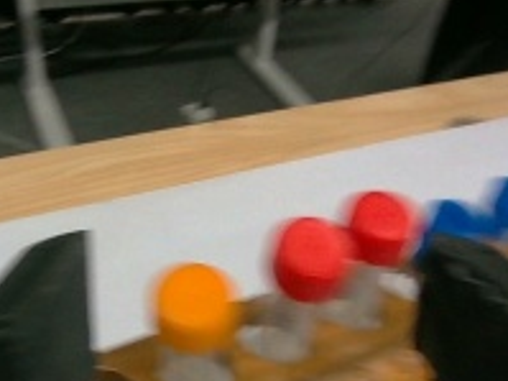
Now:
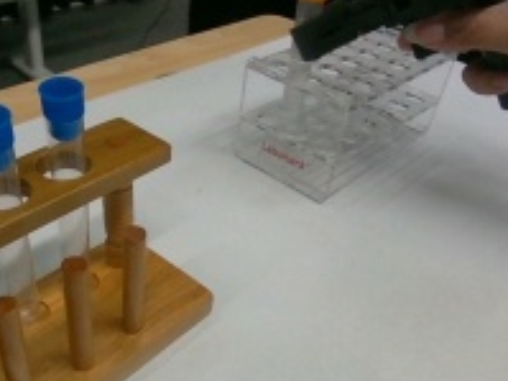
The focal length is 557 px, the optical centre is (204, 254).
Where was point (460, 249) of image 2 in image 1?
out of view
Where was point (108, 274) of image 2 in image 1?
hidden
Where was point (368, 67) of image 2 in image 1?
out of view
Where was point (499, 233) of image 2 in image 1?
out of view
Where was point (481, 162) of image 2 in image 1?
out of view
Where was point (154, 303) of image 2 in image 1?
out of view
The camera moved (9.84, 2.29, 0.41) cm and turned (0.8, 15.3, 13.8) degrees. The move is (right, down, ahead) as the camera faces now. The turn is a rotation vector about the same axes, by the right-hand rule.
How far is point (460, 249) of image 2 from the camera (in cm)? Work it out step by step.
Match in image 1: out of view, so can't triangulate
Depth by eye ≈ 34.7 cm
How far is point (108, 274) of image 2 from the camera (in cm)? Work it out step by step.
Match in image 1: hidden, so can't triangulate
Depth by eye ≈ 28.3 cm
